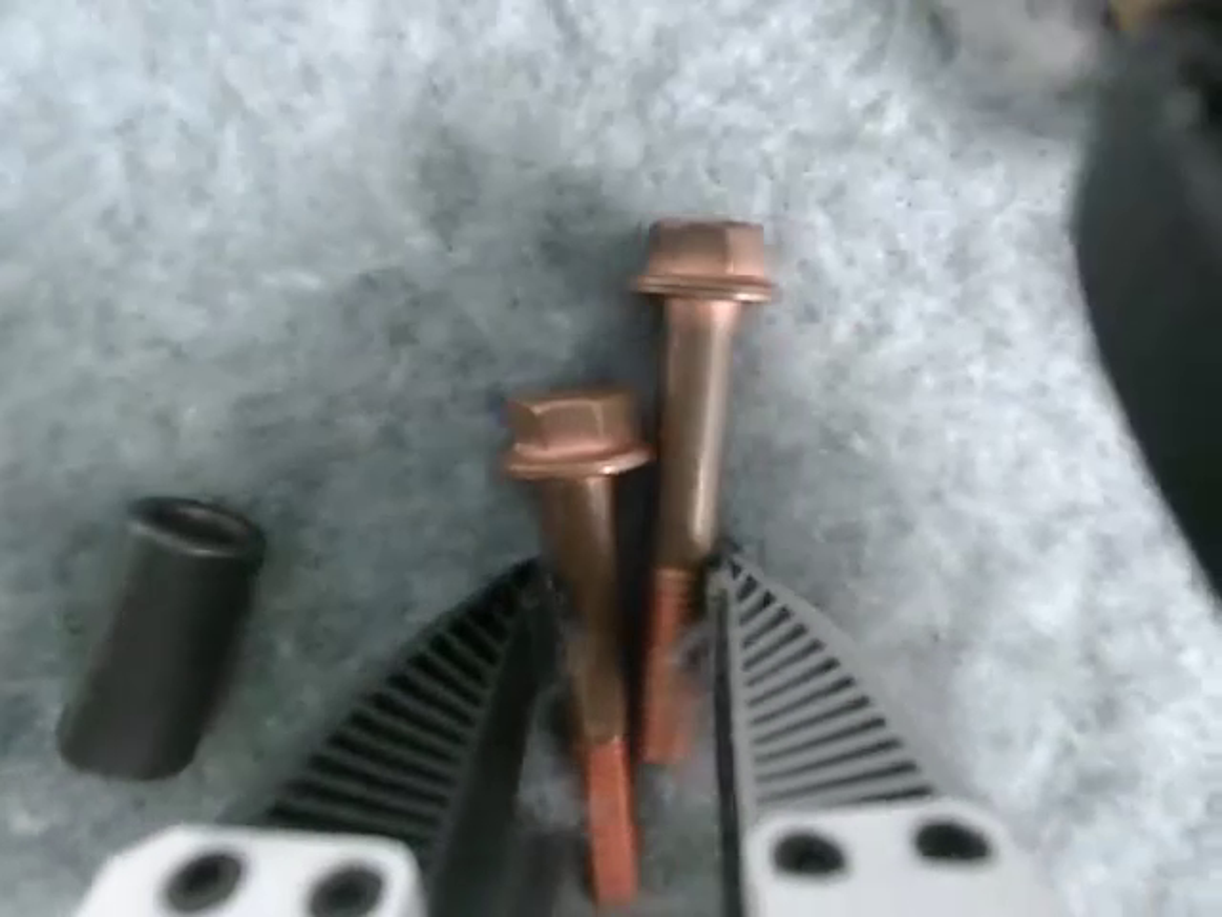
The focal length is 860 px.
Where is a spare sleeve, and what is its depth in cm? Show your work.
Pixel: (163, 633)
Edge pixels: (119, 778), (209, 504)
Apparent span = sqrt((209 - 119)^2 + (778 - 504)^2) = 288 px
Physical span ≈ 3.7 cm
Depth = focal length * physical span / apparent span = 860 * 3.7 / 288 = 11.0 cm
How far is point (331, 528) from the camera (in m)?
0.114
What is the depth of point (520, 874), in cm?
12.4
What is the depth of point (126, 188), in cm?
10.7
